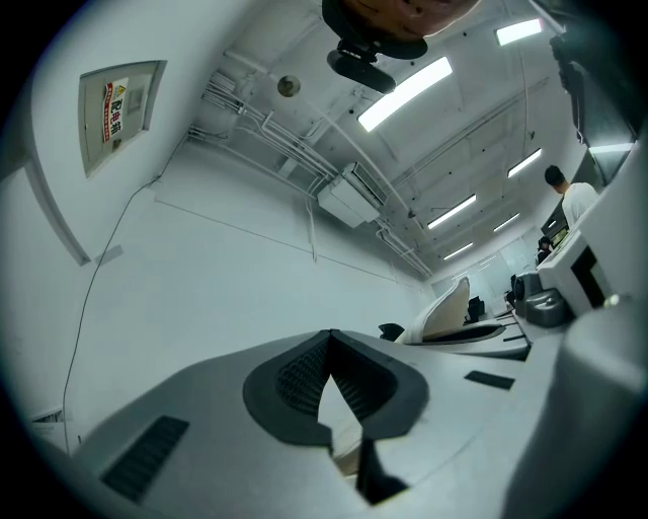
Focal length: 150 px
Estimate how far from the lens the point at x=340, y=206 is. No need to be exact. Write numbers in words. two hundred four centimetres
I want to know how far the point at x=199, y=204 is from the camera. No need to be exact. Write numbers in words. ninety-nine centimetres
The point at x=354, y=306 — depth? No need to be exact. Write numbers in words. one hundred eighty-two centimetres
Identify whichever of the point at x=441, y=181 and the point at x=357, y=277 lies farther from the camera. the point at x=441, y=181
Is the gap between the camera and the point at x=350, y=246 smaller than 100 centimetres? no
From this vantage point, how far off is the point at x=290, y=208? No need to be exact. Write numbers in words. one hundred seventy-eight centimetres
